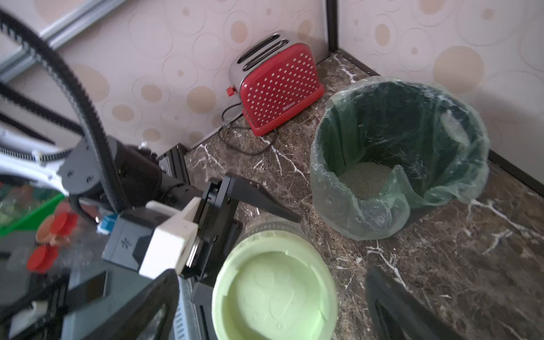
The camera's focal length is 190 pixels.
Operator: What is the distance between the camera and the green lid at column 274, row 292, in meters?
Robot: 0.119 m
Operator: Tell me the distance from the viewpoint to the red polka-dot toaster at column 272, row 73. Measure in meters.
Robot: 0.528 m
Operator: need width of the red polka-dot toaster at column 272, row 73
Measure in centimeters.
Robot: 23.7 cm
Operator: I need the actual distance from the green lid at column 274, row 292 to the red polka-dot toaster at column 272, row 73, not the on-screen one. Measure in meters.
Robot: 0.518 m
